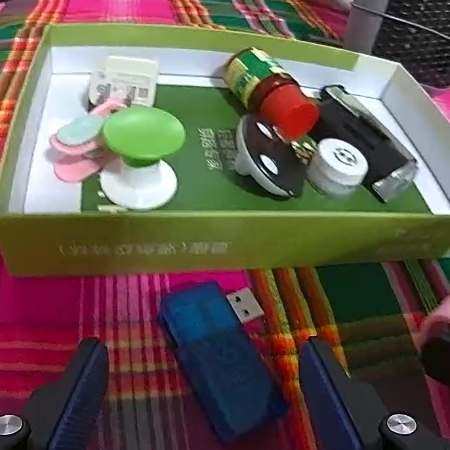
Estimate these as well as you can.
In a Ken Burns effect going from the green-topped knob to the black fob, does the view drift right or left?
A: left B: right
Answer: B
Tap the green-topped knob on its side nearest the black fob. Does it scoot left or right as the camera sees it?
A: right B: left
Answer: B
